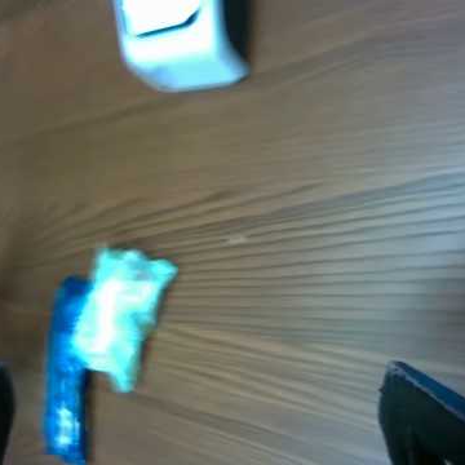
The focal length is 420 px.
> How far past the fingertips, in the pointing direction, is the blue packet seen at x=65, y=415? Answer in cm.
About 24.3 centimetres
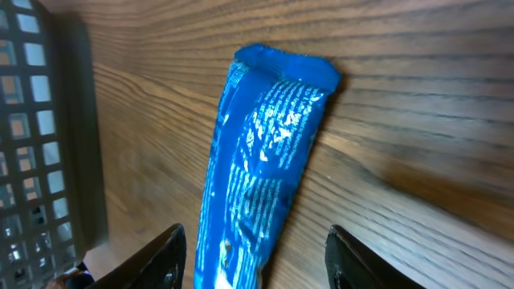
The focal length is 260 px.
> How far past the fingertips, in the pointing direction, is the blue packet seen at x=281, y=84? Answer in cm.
About 4.1 centimetres
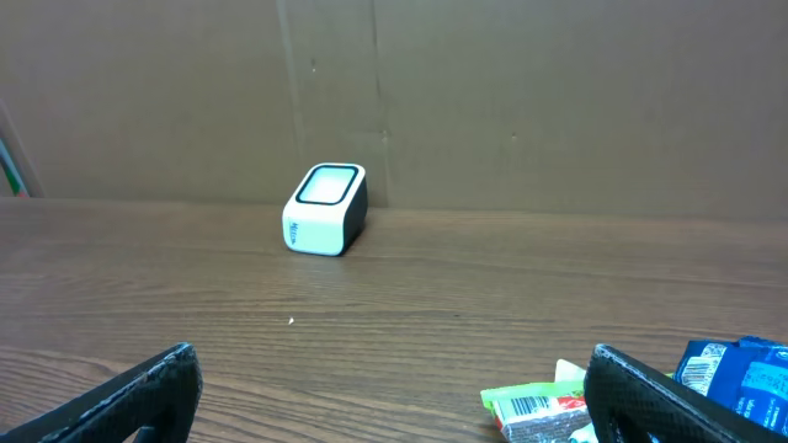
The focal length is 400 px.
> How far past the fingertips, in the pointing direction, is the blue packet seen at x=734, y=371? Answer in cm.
About 7.6 centimetres
